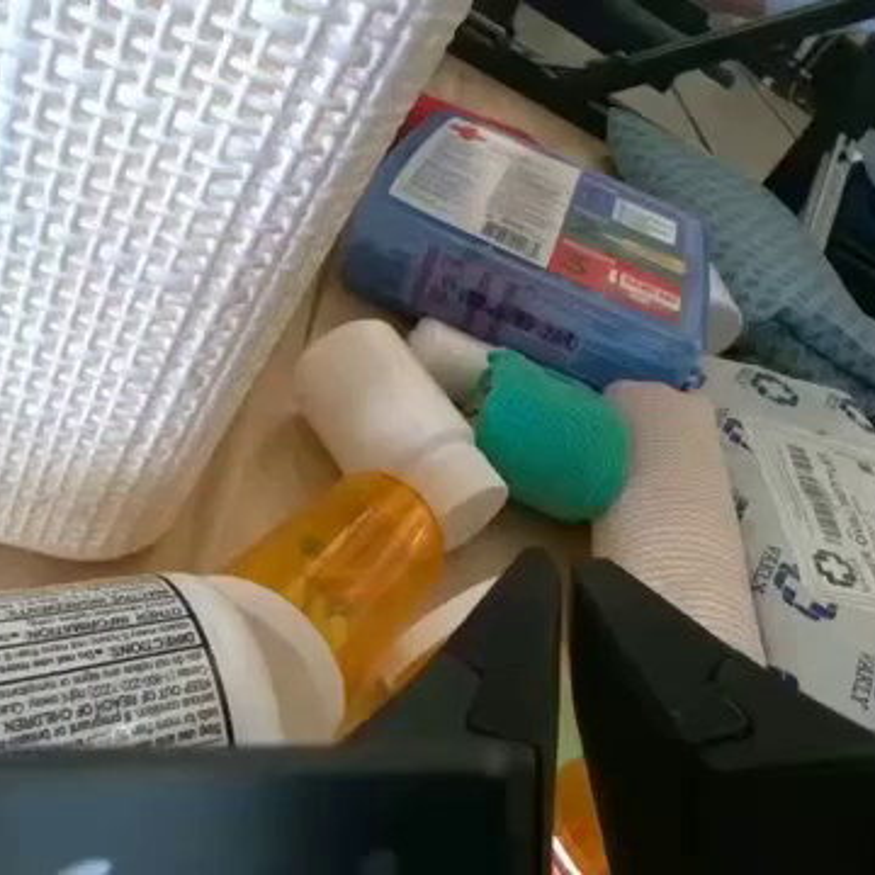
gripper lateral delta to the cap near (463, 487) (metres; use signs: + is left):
0.020
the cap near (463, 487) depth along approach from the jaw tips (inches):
5.3
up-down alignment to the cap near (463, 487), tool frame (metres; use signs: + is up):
-0.042
